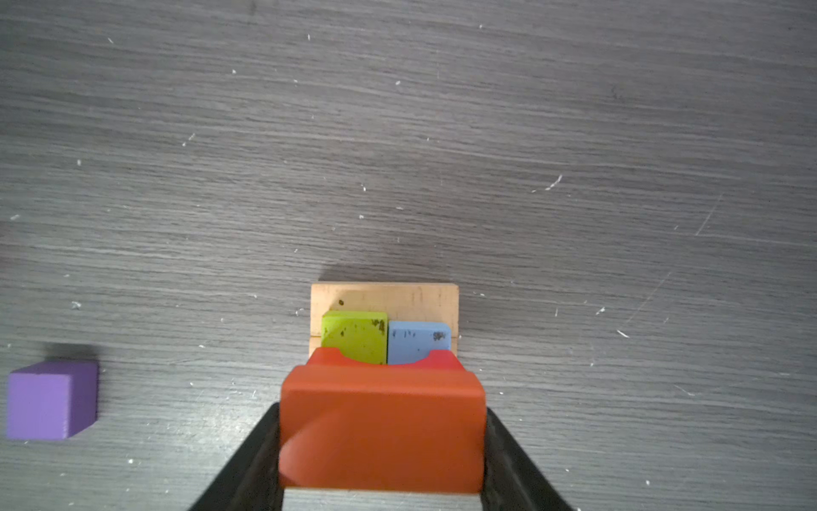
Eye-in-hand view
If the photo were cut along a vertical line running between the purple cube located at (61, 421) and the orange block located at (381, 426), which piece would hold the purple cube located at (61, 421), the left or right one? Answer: Left
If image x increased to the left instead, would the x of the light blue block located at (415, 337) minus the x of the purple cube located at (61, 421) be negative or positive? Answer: Negative
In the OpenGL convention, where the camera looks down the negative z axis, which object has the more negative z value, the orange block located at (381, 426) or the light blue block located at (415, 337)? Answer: The light blue block
